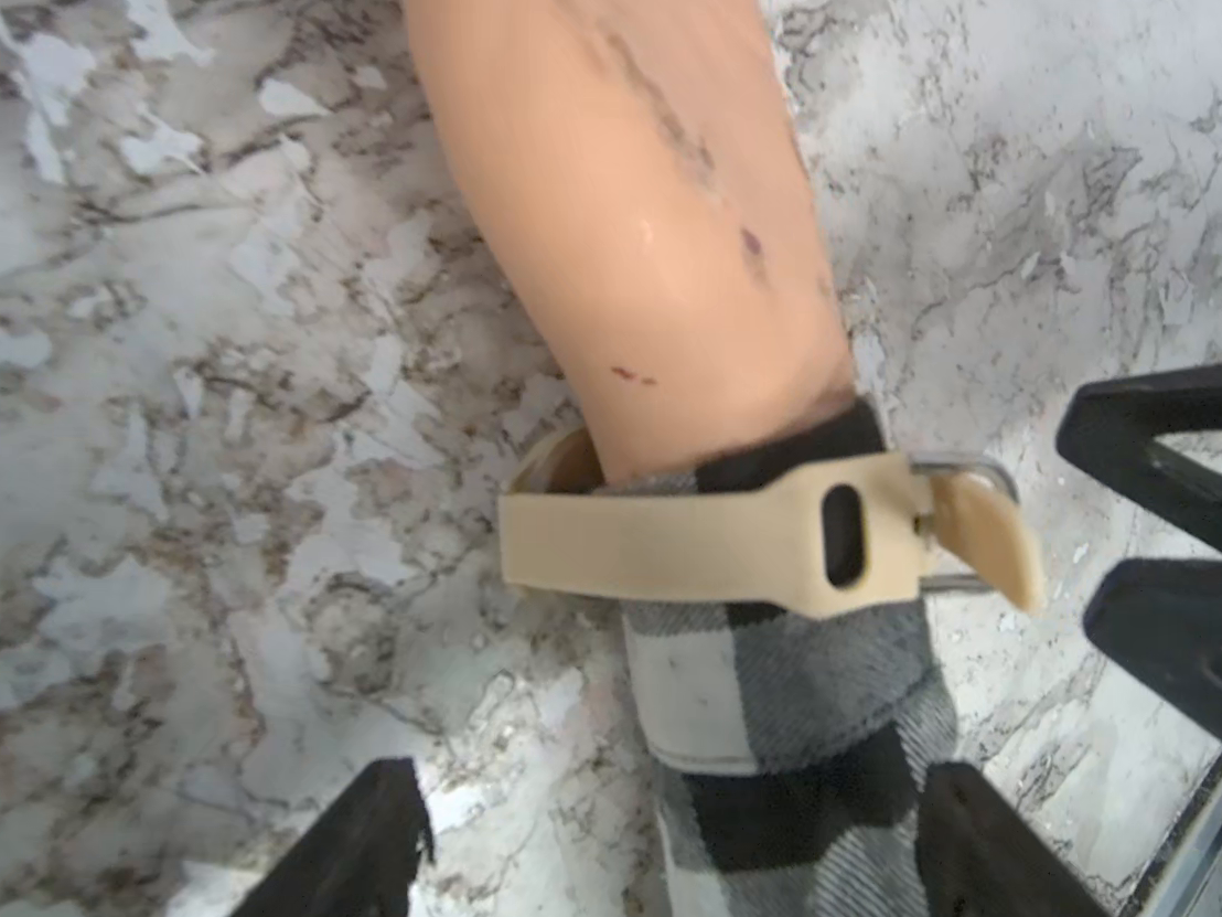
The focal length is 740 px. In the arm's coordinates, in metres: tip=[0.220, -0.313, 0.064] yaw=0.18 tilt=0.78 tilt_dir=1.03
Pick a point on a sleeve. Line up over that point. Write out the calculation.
Sleeve: at (797, 692)
Spot straight below the gripper: (515, 683)
Error right in the picture ≈ 0.023 m
Error up in the picture ≈ 0.008 m
Picture right, in the arm's axes = (cos(yaw), sin(yaw)) = (cos(0.18), sin(0.18)) = (0.984, 0.179)
Picture up, in the arm's axes = (-sin(yaw), cos(yaw)) = (-0.179, 0.984)
Move = error right * picture right + error up * picture up = 0.023 * (0.984, 0.179) + 0.008 * (-0.179, 0.984) = (0.021, 0.012) m
Target = tip + move = (0.220, -0.313) + (0.021, 0.012) = (0.241, -0.301) m
Distance to move = sqrt(0.021^2 + 0.012^2) = 0.024 m
Already lined up (within 0.02 m)? 0.024 >= 0.02, so no
